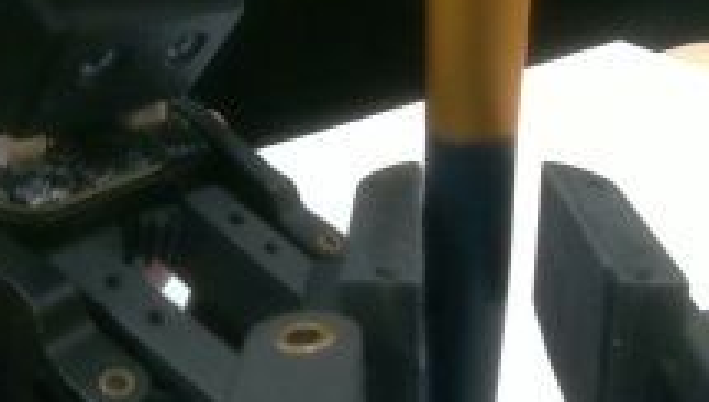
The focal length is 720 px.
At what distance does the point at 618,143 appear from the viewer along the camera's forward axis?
0.449 metres

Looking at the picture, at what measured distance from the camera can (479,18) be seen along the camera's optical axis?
3.24 inches

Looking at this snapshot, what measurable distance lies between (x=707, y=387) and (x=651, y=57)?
0.562 metres

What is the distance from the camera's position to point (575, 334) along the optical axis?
81mm

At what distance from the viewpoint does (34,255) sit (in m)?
0.124

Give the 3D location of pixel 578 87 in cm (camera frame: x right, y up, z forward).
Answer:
(17.2, 8.7, 53.3)

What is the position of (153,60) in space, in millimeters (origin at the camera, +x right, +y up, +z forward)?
(-38, 27, 140)

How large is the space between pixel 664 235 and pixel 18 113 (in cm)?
31.7

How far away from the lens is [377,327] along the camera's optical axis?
7.1 cm

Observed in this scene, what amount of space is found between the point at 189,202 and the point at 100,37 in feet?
0.147

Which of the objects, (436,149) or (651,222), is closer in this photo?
(436,149)

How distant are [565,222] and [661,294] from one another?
0.063ft

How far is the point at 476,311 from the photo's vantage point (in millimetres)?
92

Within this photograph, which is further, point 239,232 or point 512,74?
point 239,232

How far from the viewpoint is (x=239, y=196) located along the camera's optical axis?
164 mm

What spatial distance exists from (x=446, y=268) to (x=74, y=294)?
2.46 inches

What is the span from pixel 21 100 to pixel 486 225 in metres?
0.084

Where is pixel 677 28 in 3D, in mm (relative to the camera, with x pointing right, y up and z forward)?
(547, 293, 1159)

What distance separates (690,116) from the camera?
1.529 ft

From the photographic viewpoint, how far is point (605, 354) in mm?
73

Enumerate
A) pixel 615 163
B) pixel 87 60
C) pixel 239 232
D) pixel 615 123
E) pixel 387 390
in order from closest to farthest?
pixel 387 390 < pixel 87 60 < pixel 239 232 < pixel 615 163 < pixel 615 123

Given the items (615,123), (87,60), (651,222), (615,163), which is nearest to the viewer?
(87,60)

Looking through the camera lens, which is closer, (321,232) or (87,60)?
(87,60)
